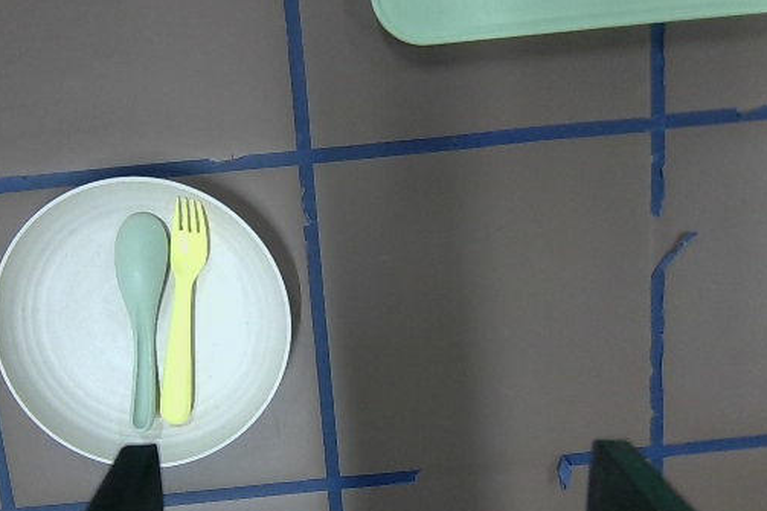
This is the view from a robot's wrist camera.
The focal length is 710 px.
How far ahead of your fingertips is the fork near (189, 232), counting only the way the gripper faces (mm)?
329 mm
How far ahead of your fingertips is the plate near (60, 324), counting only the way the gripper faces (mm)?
336 mm
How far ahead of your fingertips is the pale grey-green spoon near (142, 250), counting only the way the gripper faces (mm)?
328 mm
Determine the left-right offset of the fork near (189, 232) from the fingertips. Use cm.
left 11 cm
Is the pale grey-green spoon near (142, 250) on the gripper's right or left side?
left
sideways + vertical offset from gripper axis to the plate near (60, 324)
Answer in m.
left 0.20 m and down 0.06 m
